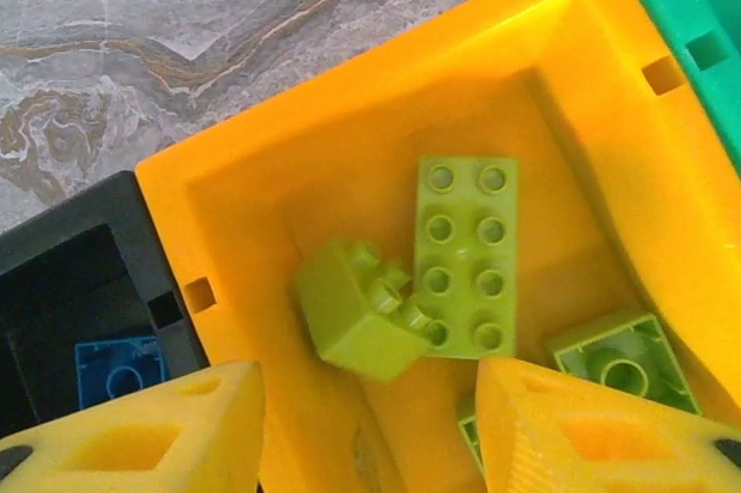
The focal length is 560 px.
**For horizontal centring in the photo, must the blue lego at (x=120, y=368) travel left or right?**
right

**If you use the blue lego at (x=120, y=368) as a reference, is the small yellow-green lego at (x=359, y=309) on the left or the right in the photo?**
right

**left or right: which way does the blue lego at (x=120, y=368) go to reach the flat yellow-green lego at (x=468, y=251)?**
right

**Relative to the photo, should the blue lego at (x=120, y=368) be pushed down or up so it arrives at the flat yellow-green lego at (x=468, y=251)?**
up

**Would a 10 cm forward shift leave the gripper's fingertips beyond the flat yellow-green lego at (x=468, y=251)? Yes or no?**
Yes

